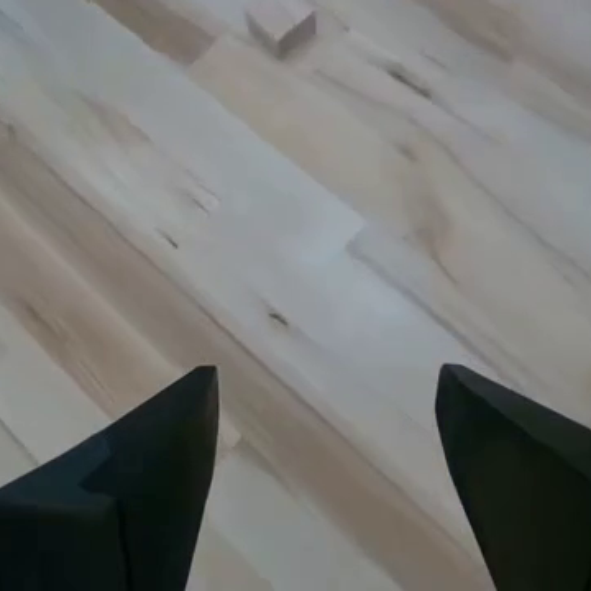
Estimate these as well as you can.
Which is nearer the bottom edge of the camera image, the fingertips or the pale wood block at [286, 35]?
The fingertips.
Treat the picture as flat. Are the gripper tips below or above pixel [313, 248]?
Below.
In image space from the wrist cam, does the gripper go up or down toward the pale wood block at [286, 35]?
Up.
